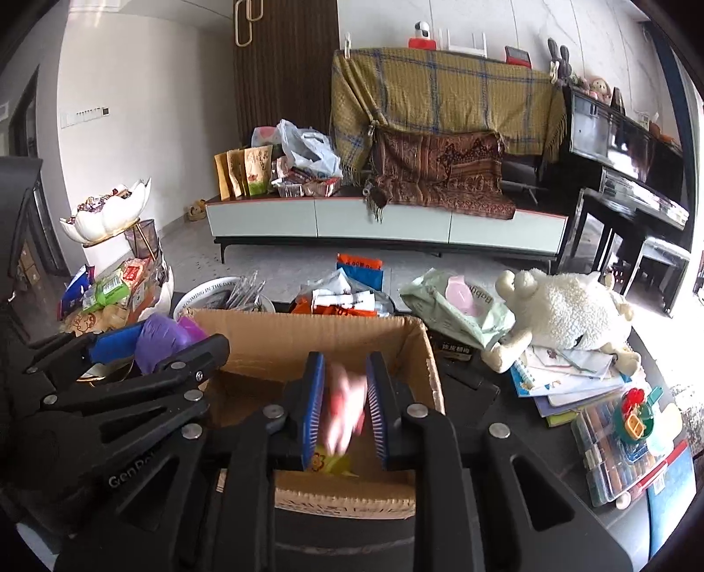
> Which one is farther, camera-wise: the surface at [475, 441] or the white plush sheep at [568, 313]?
white plush sheep at [568, 313]
> Identify whichever of the surface at [562, 267] and the surface at [459, 395] lies farther from the camera.
surface at [562, 267]
> Work out how far the surface at [130, 193] is from the camera's viewpoint. I need it in millimeters.
312
> Tell me how far into the scene the surface at [163, 140] sits, measured from the camera. I need it in millimeters.
1911
> Tell me the distance from the camera to the surface at [178, 333]. I need it in millimeters.
119
> At what distance from the camera does the surface at [461, 201] appear? I need it in millimeters.
1131
> Give the 3D distance separating the white plush sheep at [568, 313] and the surface at [475, 441]. I need it in millimeters.
343
